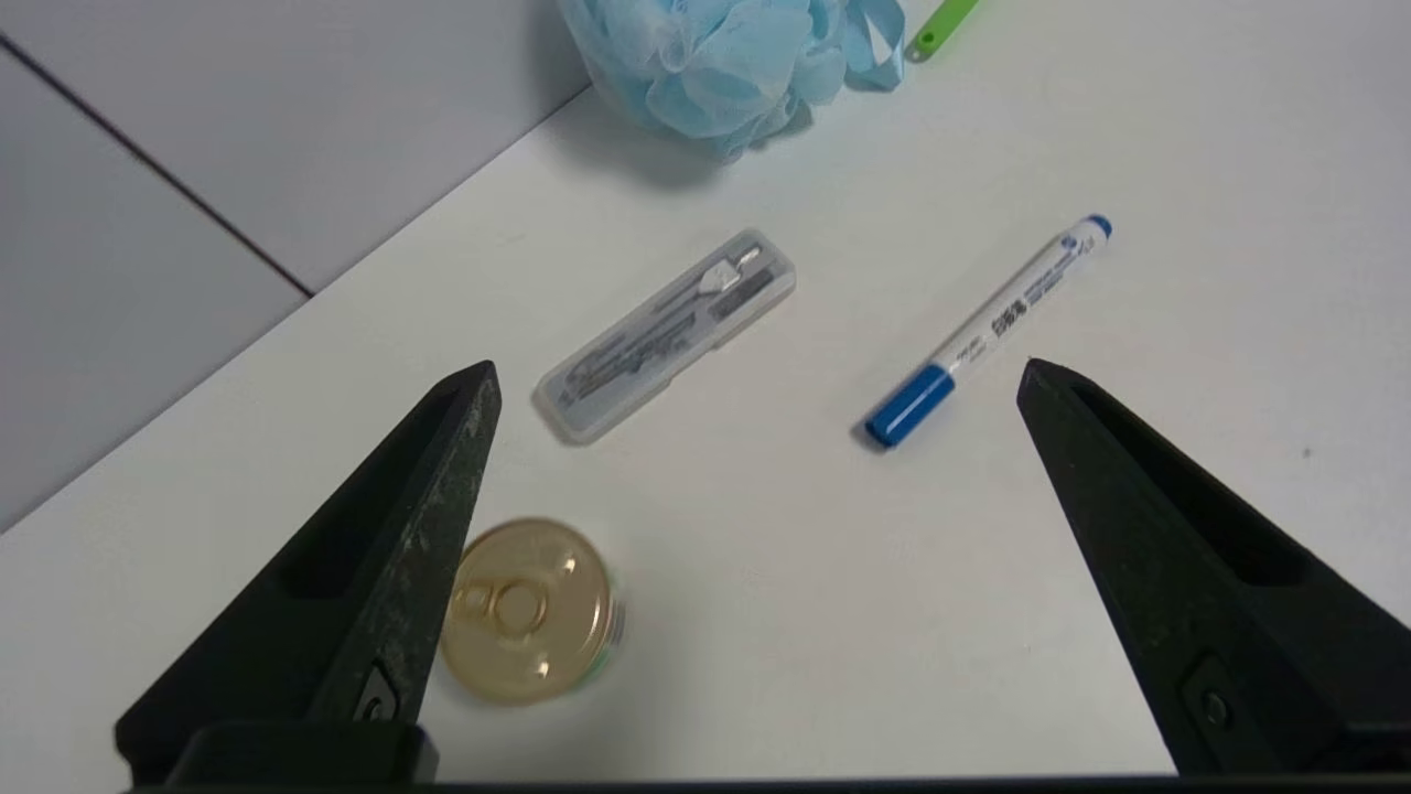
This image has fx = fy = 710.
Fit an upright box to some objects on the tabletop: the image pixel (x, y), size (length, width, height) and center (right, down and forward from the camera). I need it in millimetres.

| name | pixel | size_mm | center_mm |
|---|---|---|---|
| blue whiteboard marker | [1012, 304] | [145, 16, 15] | [124, -29, 311] |

